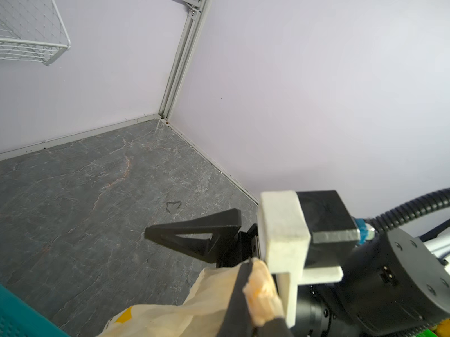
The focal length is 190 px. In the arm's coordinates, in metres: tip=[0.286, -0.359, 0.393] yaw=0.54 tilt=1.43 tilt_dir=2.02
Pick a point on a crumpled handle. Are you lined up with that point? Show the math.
Crumpled handle: at (264, 291)
Going straight down, the gripper lands at: (247, 275)
Gap right in the picture ≈ -0.004 m
Gap up in the picture ≈ -0.015 m
Picture right, in the arm's axes = (cos(yaw), sin(yaw)) = (cos(0.54), sin(0.54)) = (0.858, 0.514)
Picture up, in the arm's axes = (-sin(yaw), cos(yaw)) = (-0.514, 0.858)
Move = gap right * picture right + gap up * picture up = -0.004 * (0.858, 0.514) + (-0.015) * (-0.514, 0.858) = (0.004, -0.015) m
Target = tip + move = (0.286, -0.359) + (0.004, -0.015) = (0.290, -0.374) m
Length of the move = sqrt(0.004^2 + (-0.015)^2) = 0.016 m
Lined up (within 0.02 m)? 0.016 < 0.02, so yes
